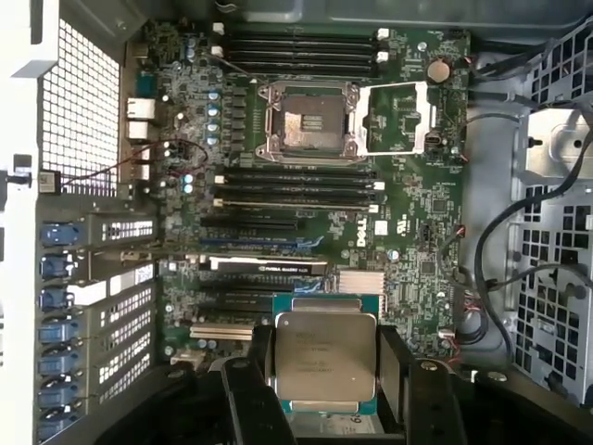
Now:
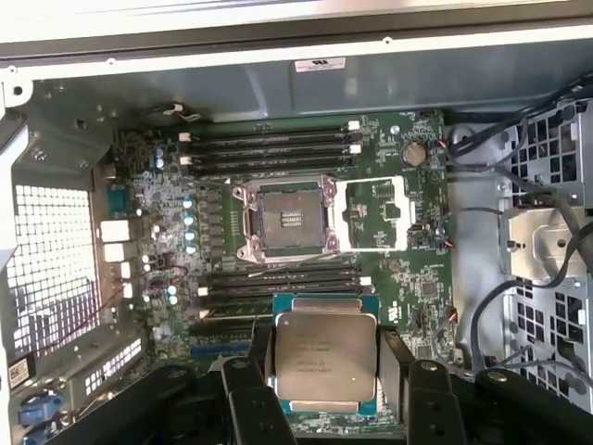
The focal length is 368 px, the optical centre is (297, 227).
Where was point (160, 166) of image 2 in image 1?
[191, 57]
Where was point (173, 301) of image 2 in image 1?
[188, 190]
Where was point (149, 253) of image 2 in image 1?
[170, 141]
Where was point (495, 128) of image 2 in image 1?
[518, 58]
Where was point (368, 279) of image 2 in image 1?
[382, 184]
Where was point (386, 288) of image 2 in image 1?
[398, 201]
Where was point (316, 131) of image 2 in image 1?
[345, 38]
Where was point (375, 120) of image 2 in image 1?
[404, 35]
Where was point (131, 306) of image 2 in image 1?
[146, 190]
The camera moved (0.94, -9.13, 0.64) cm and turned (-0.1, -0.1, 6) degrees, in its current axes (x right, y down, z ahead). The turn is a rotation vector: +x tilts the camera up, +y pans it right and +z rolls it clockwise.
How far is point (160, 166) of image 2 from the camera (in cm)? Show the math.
Same point in image 1: (191, 57)
Lens distortion: small
With the camera's turn undone = (191, 57) rotated by (0.1, 0.1, -6) degrees = (174, 68)
Disparity in y = 68 - 166 = -98 px
Pixels from centre = 68 - 227 = -159 px
Depth = (focal length * move down - pixels from centre * move ahead) / disparity = (368 * (-9.13) - (-159) * 0.64) / (-98) = (-3359.84 - (-101.76)) / (-98) = -3258.08 / (-98) = 33.2 cm
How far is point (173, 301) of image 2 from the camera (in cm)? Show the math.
Same point in image 1: (188, 190)
Lens distortion: small
With the camera's turn undone = (188, 190) rotated by (0.1, 0.1, -6) degrees = (185, 201)
Disparity in y = 201 - 301 = -100 px
Pixels from centre = 201 - 227 = -26 px
Depth = (focal length * move down - pixels from centre * move ahead) / disparity = (368 * (-9.13) - (-26) * 0.64) / (-100) = (-3359.84 - (-16.64)) / (-100) = -3343.2 / (-100) = 33.4 cm
